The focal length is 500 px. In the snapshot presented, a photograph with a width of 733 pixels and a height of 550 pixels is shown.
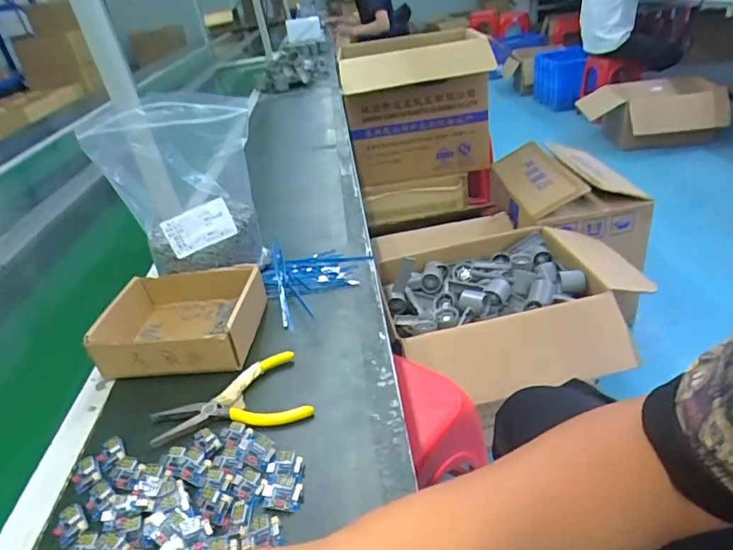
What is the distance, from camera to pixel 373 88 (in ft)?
5.209

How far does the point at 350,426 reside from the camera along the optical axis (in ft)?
1.492

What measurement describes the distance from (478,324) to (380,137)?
0.994 metres

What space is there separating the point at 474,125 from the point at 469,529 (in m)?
1.678

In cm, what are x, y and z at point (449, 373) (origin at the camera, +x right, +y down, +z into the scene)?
(19.7, 23.4, 118.7)

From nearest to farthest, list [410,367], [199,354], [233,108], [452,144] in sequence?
[199,354] → [233,108] → [410,367] → [452,144]

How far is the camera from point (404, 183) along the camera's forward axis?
6.381 ft

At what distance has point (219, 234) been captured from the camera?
2.100 feet

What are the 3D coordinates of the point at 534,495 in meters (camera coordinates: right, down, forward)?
(0.115, 0.151, 0.341)

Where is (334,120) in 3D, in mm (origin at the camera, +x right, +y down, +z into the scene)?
(-100, -489, 1580)

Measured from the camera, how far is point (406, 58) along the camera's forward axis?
5.347ft

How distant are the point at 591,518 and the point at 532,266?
3.381ft

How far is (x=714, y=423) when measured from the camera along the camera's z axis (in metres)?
0.307

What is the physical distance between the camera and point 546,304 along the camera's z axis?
3.800ft

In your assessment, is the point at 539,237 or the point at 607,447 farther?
the point at 539,237

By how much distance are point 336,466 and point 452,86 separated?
1452 mm

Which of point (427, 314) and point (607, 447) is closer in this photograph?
point (607, 447)

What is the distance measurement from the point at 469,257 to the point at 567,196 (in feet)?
1.131

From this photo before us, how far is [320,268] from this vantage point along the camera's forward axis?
2.258 ft

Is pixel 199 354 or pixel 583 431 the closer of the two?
pixel 583 431

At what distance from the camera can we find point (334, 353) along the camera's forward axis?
0.548 meters

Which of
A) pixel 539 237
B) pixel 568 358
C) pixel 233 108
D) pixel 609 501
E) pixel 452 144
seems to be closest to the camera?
pixel 609 501

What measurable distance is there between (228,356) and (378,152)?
148.6 cm
